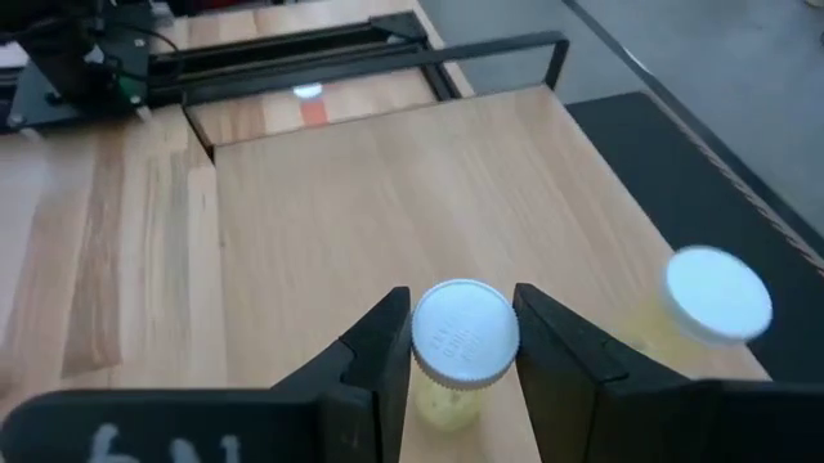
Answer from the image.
The real width of the white cap near (716, 296) is roughly 0.026 meters.
In camera coordinates, the white cap near (716, 296) has a depth of 0.108 meters.
